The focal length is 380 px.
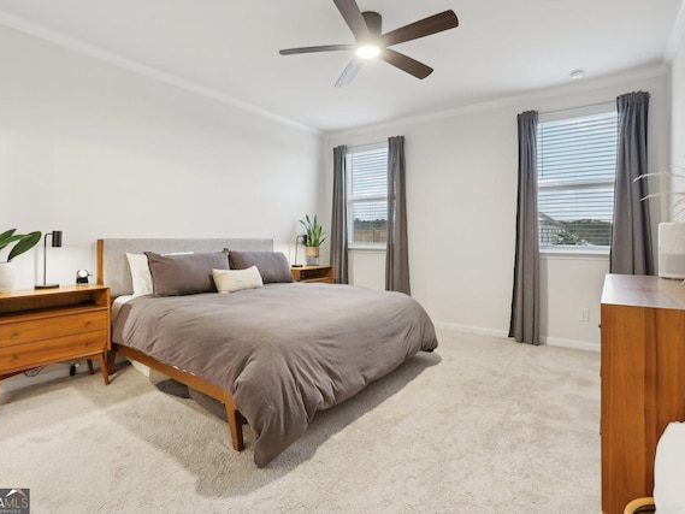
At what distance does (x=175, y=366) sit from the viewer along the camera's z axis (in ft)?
7.58

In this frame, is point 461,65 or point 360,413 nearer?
point 360,413

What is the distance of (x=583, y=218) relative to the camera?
3817 mm

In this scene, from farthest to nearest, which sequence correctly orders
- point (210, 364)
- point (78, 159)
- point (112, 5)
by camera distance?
1. point (78, 159)
2. point (112, 5)
3. point (210, 364)

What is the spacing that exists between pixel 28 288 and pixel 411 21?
11.0 feet

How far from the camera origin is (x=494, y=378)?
2.96 meters

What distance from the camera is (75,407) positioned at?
2414 millimetres

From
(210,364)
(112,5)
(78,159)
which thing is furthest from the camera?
(78,159)

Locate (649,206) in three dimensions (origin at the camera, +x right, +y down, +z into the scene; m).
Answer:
(2.69, -0.44, 3.38)

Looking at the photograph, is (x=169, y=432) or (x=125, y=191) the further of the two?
(x=125, y=191)

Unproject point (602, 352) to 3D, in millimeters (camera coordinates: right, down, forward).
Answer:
(782, 287, 1158)

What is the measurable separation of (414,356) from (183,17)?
3219 millimetres

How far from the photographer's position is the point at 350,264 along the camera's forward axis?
5345mm

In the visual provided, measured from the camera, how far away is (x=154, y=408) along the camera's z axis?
240 centimetres

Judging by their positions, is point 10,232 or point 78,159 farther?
point 78,159

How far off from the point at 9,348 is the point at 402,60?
3.14m

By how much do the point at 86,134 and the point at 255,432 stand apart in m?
2.78

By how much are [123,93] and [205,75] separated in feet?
2.40

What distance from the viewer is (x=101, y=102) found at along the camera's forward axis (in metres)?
3.15

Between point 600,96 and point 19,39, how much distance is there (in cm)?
484

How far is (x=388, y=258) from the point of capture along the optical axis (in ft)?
15.9

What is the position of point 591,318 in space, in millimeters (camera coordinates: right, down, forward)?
(2412, 595, 3725)

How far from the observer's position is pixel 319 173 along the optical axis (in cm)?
545
